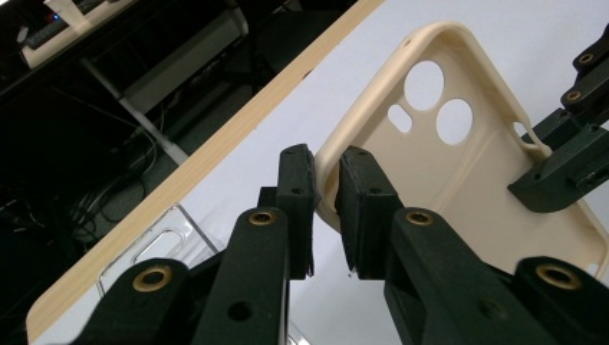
Operator: From the camera, how far is the spot at pixel (x=190, y=79)?
Robot: 2.07 m or so.
Operator: Which is nearer in depth, the spot at pixel (x=174, y=117) or the spot at pixel (x=137, y=194)?
Robot: The spot at pixel (x=137, y=194), by the look of it.
Operator: Determine the distance from the spot at pixel (x=198, y=212) to the spot at pixel (x=28, y=263).
Robot: They're about 1.28 m apart.
Operator: I need to know: is the spot at pixel (x=198, y=212) over 0.5 m from the camera?
Robot: no
Operator: Depth reading at the spot at pixel (x=141, y=230)?
Robot: Its depth is about 0.44 m.
